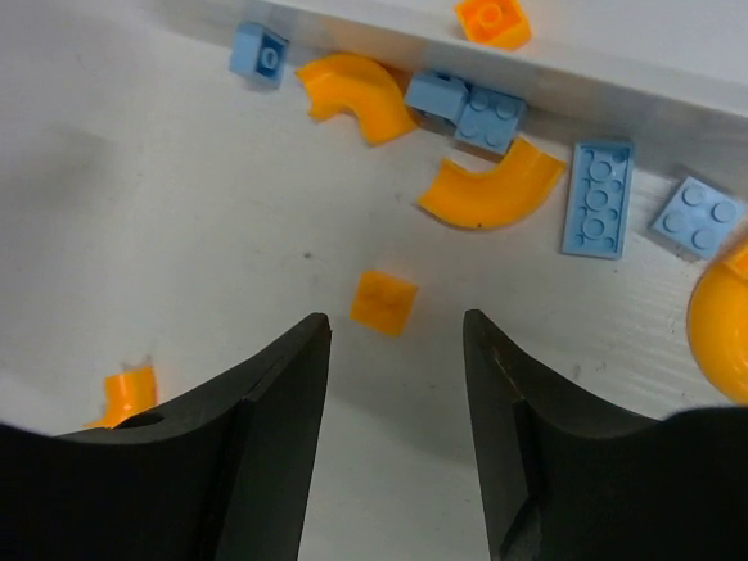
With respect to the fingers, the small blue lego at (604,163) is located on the right.
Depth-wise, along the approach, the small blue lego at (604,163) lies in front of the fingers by 3 centimetres.
